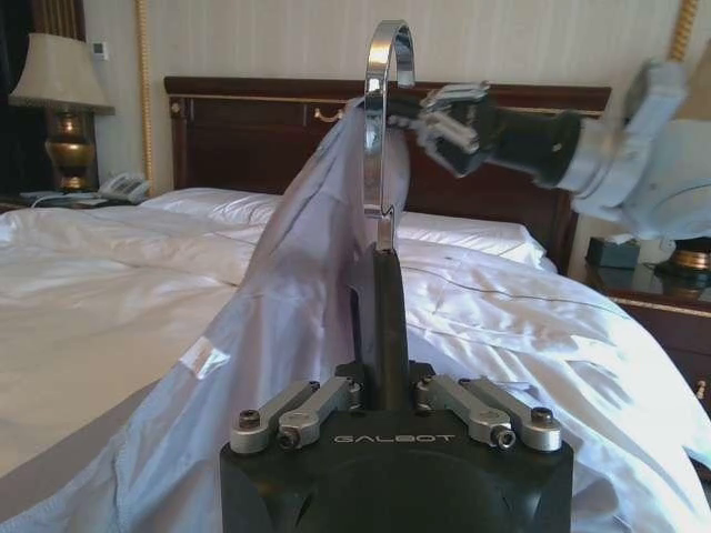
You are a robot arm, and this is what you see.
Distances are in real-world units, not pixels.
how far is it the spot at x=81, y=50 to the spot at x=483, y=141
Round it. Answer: 2.4 m
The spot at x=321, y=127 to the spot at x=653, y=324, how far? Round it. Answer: 1.5 m
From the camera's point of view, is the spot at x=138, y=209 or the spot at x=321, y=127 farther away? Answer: The spot at x=321, y=127
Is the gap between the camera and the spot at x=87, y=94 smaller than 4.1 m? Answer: Yes
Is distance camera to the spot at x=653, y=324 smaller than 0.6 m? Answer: No
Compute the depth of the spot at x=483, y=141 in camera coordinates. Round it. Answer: 0.4 m
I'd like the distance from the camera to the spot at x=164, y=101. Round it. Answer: 2.2 m
